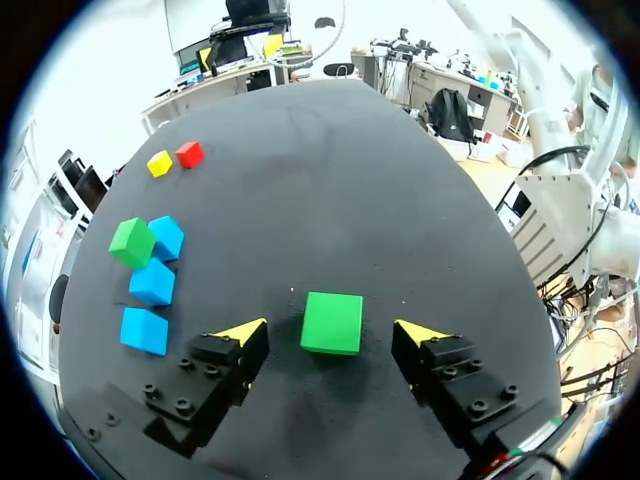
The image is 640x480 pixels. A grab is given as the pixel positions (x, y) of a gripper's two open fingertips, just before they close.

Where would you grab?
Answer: [[291, 325], [376, 332]]

